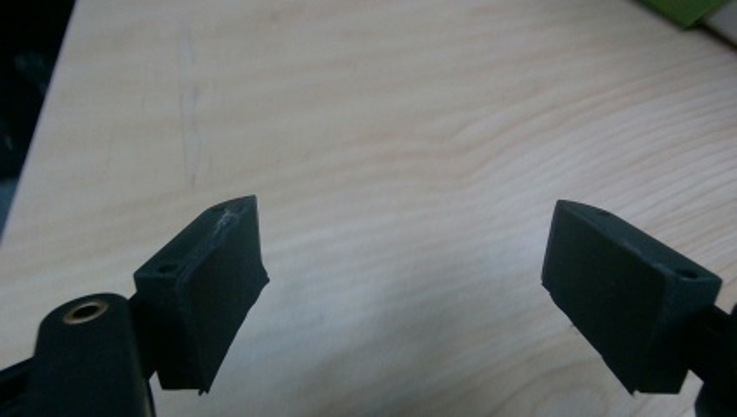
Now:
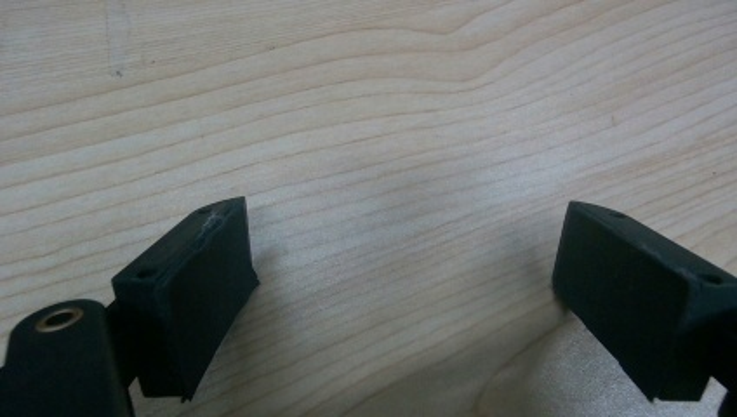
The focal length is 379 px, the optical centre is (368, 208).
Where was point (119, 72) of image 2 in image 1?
[192, 177]
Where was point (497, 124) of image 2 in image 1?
[486, 213]
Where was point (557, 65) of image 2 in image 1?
[533, 163]
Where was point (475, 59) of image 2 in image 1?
[467, 161]
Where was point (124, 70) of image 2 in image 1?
[196, 176]
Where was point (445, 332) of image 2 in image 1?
[448, 383]
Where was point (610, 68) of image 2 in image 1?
[577, 164]
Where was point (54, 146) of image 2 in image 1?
[145, 237]
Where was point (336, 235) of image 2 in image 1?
[360, 305]
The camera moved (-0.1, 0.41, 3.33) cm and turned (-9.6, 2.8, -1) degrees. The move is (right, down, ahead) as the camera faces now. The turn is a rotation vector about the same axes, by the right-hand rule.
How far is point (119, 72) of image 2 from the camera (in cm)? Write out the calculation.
Match in image 1: (192, 177)
Lens distortion: small
With the camera's turn undone = (192, 177) rotated by (9.6, -2.8, 1) degrees = (164, 106)
Parallax in x = 164 - 119 = 45 px
Pixels from centre = 164 - 368 = -204 px
Depth = (focal length * move right - pixels from centre * move ahead) / parallax = (379 * (-0.1) - (-204) * 3.33) / 45 = (-37.9 - (-679.32)) / 45 = 641.42 / 45 = 14.3 cm
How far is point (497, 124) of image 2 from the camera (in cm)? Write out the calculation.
Match in image 1: (486, 213)
Lens distortion: small
With the camera's turn undone = (486, 213) rotated by (9.6, -2.8, 1) degrees = (468, 151)
Parallax in x = 468 - 497 = -29 px
Pixels from centre = 468 - 368 = 100 px
Depth = (focal length * move right - pixels from centre * move ahead) / parallax = (379 * (-0.1) - 100 * 3.33) / (-29) = (-37.9 - 333) / (-29) = -370.9 / (-29) = 12.8 cm
